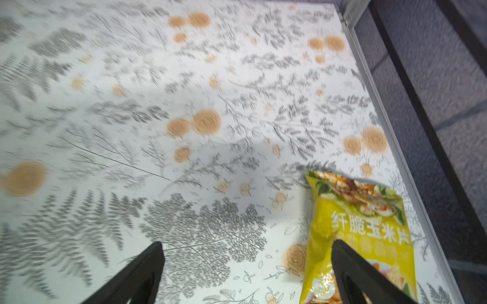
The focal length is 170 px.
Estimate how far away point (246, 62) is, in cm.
29.8
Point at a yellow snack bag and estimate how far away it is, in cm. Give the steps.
Pixel: (359, 214)
Opposite edges: (309, 237), (411, 242)
Size in pixels = sqrt((411 - 309)^2 + (242 - 237)^2) = 102 px
Physical size ≈ 10.6 cm
Distance from the camera = focal length * physical size / size in pixels = 170 * 10.6 / 102 = 17.7 cm
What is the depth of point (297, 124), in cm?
26.4
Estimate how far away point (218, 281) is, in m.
0.18
